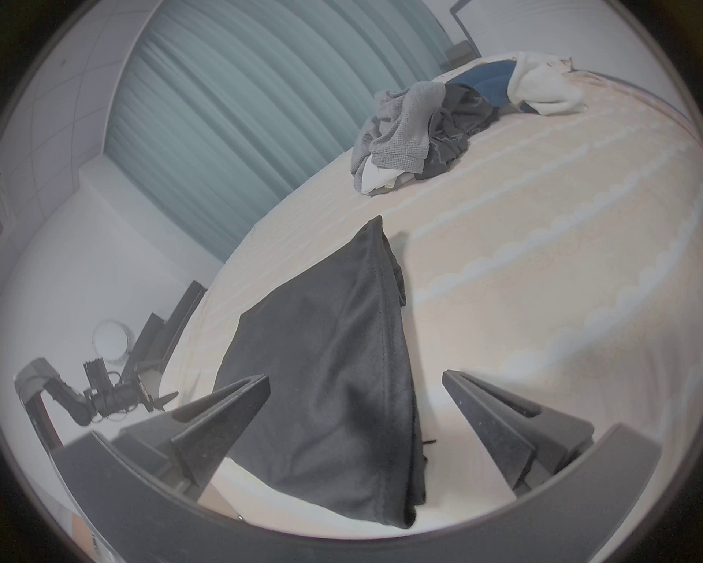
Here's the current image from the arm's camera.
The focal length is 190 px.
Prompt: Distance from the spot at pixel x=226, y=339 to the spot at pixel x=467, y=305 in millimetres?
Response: About 430 mm

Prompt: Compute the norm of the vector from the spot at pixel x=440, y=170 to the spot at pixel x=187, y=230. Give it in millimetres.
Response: About 2898 mm

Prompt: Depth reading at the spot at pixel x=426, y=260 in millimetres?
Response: About 164 mm

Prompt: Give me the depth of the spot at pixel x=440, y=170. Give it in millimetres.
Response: About 231 mm

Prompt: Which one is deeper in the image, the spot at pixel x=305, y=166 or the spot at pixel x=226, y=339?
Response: The spot at pixel x=305, y=166

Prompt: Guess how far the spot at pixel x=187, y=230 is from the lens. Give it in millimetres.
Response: About 1957 mm

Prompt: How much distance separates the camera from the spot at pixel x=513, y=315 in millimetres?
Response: About 94 mm

